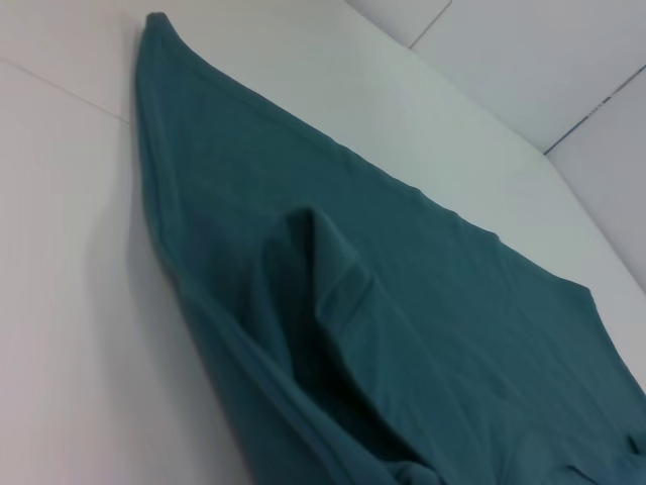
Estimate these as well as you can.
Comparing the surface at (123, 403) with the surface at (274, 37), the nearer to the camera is the surface at (123, 403).
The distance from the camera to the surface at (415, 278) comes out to 441 mm.
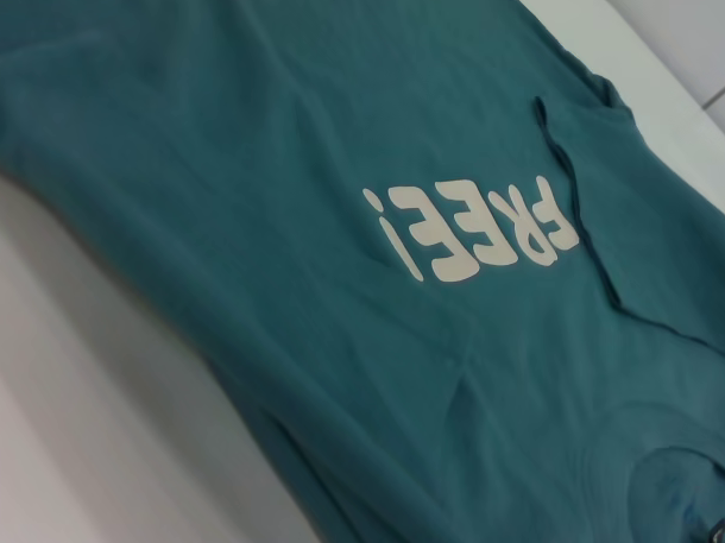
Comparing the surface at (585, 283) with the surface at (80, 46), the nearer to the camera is the surface at (80, 46).
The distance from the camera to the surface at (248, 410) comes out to 230 mm.
